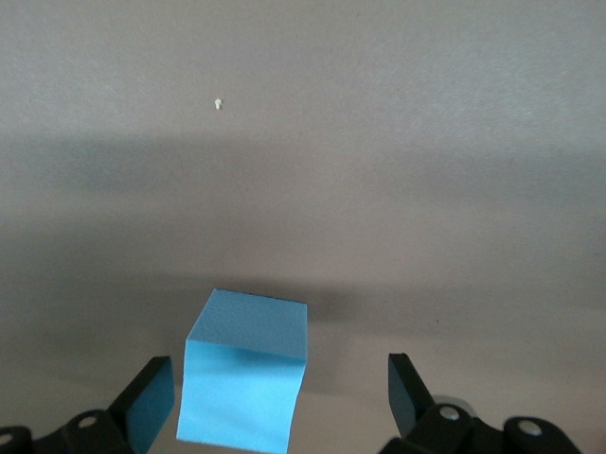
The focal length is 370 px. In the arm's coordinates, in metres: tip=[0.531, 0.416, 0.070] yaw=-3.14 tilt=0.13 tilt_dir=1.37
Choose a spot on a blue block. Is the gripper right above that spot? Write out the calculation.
Blue block: pixel (244, 377)
Spot straight below the gripper: (283, 344)
Gap right in the image: about -0.018 m
Gap up in the image: about -0.012 m
Image right, in the arm's axes = (cos(yaw), sin(yaw)) = (cos(-3.14), sin(-3.14)) = (-1.000, -0.002)
Image up, in the arm's axes = (-sin(yaw), cos(yaw)) = (0.002, -1.000)
Move = gap right * image right + gap up * image up = -0.018 * (-1.000, -0.002) + (-0.012) * (0.002, -1.000) = (0.018, 0.012) m
Target = tip + move = (0.531, 0.416) + (0.018, 0.012) = (0.549, 0.428) m
Distance to move = sqrt(0.018^2 + 0.012^2) = 0.022 m
Lined up (within 0.02 m)? 0.022 >= 0.02, so no
